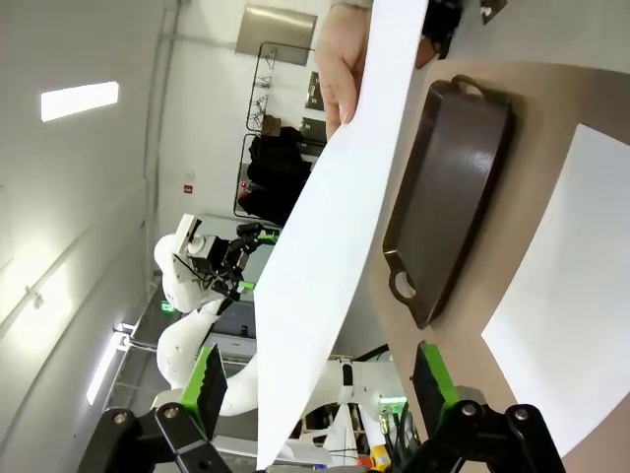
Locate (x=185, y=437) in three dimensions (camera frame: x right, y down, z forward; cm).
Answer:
(-3.5, 5.1, 8.1)

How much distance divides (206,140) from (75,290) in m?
2.395

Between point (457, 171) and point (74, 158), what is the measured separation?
279.8cm

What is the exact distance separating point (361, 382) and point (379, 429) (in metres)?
0.290

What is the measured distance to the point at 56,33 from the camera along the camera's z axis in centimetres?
155.3

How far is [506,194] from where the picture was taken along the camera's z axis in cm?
42.2

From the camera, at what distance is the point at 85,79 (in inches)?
83.60

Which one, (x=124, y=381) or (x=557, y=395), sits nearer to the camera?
(x=557, y=395)

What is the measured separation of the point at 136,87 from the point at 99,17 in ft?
3.695

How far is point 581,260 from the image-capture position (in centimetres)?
28.5

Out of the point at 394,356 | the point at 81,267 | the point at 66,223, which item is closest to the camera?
the point at 394,356

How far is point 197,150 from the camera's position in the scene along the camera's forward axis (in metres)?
4.104

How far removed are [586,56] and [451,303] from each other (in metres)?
1.367

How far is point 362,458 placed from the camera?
87.7 centimetres

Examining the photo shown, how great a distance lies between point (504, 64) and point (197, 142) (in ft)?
13.622

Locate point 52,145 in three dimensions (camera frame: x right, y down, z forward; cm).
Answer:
(-185.1, -71.2, 191.6)

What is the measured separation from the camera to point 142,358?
362.8 cm

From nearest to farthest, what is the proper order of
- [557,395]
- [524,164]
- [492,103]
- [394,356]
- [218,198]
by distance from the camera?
[557,395] < [524,164] < [492,103] < [394,356] < [218,198]

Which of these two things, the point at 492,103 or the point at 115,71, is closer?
the point at 492,103

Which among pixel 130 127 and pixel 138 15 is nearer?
pixel 138 15

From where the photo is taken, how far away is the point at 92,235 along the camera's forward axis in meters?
2.704

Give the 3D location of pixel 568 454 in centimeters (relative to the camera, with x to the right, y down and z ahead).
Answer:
(24.4, 20.1, 23.8)

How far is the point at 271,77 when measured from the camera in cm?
374.9
